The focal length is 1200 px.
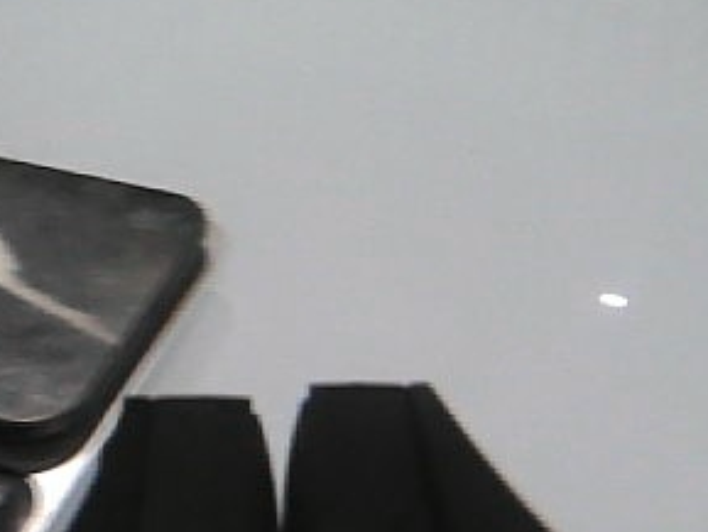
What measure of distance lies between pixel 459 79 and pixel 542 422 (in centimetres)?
27.5

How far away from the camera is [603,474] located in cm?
44.3

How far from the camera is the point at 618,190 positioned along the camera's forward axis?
0.596m

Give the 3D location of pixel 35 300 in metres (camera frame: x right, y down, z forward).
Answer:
(-0.117, 0.013, 0.438)

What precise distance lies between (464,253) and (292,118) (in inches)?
5.55

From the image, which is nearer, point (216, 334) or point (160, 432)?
point (160, 432)

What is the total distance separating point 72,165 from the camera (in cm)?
58.4

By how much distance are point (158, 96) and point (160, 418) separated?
55.7 centimetres

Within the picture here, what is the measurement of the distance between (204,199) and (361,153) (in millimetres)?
90

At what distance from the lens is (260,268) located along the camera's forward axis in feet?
1.721

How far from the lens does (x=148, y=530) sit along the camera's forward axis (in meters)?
0.092

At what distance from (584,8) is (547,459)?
1.335 ft

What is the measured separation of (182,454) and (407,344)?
0.390 metres

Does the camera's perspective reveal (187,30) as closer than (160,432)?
No

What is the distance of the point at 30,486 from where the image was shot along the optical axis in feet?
1.270

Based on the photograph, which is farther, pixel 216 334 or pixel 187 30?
pixel 187 30

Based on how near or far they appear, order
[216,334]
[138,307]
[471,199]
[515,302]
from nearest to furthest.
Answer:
[138,307]
[216,334]
[515,302]
[471,199]

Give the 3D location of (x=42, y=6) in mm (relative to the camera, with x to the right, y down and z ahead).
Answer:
(-195, -163, 735)

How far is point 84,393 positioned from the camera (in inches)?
15.85

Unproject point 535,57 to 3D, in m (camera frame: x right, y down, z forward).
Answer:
(0.106, -0.122, 0.712)

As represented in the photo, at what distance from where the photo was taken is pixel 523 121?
648 mm

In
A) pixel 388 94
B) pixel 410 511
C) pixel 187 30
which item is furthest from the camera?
pixel 187 30

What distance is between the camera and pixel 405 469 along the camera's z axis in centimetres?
10.3
